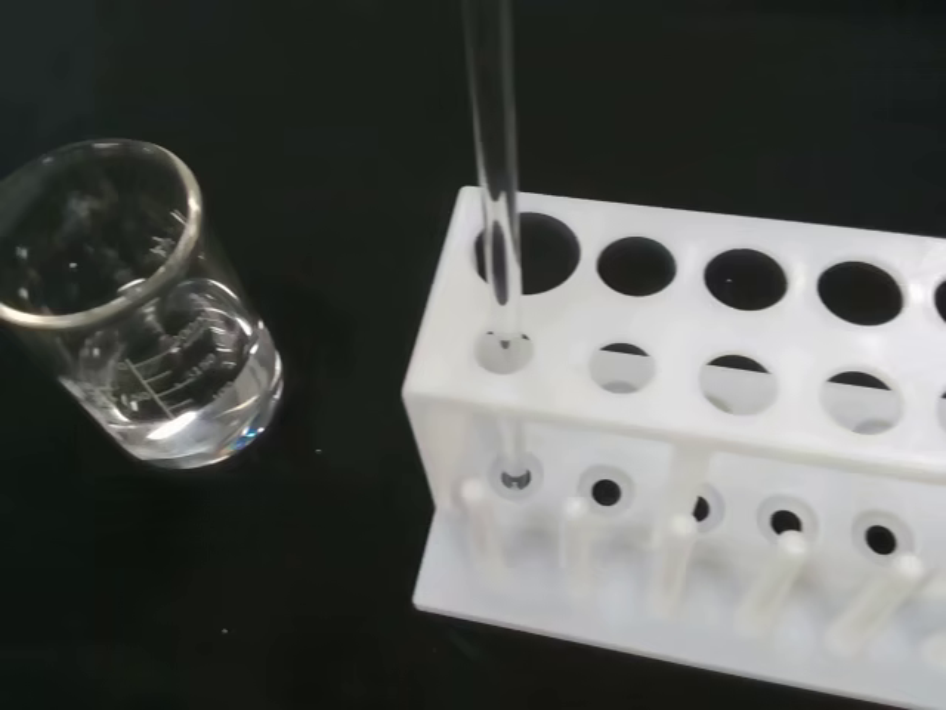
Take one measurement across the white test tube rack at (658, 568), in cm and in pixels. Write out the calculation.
Actual size ≈ 13.2 cm
Opposite edges: (662, 658), (710, 214)
Size in the image = √((710 − 662)² + (658 − 214)²) = 447 px
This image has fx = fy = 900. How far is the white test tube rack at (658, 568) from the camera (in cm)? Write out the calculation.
Distance = focal length × actual size ÷ size in the image = 900 × 13.2 ÷ 447 = 26.6 cm
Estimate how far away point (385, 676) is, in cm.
27.8
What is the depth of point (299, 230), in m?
0.373
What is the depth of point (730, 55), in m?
0.409
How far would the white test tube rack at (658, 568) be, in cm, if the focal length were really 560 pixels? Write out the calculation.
Distance = focal length × actual size ÷ size in the image = 560 × 13.2 ÷ 447 = 16.5 cm
